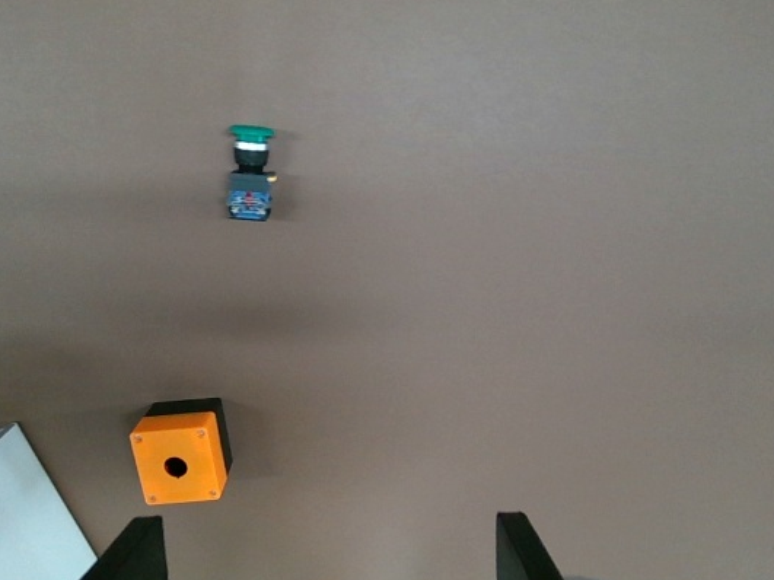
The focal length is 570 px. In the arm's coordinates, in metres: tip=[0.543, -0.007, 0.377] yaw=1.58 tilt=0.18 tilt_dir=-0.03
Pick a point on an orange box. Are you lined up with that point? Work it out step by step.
Orange box: pixel (177, 458)
Going straight down, the gripper lands at: (354, 263)
Offset right in the picture ≈ -0.170 m
Offset up in the picture ≈ -0.175 m
Picture right, in the arm's axes = (cos(yaw), sin(yaw)) = (cos(1.58), sin(1.58)) = (-0.009, 1.000)
Picture up, in the arm's axes = (-sin(yaw), cos(yaw)) = (-1.000, -0.009)
Move = offset right × picture right + offset up × picture up = -0.170 × (-0.009, 1.000) + (-0.175) × (-1.000, -0.009) = (0.177, -0.168) m
Goal = tip + move = (0.543, -0.007) + (0.177, -0.168) = (0.720, -0.175) m
Length of the move = √(0.177² + (-0.168)²) = 0.244 m
Lined up (within 0.02 m)? 0.244 ≥ 0.02, so no
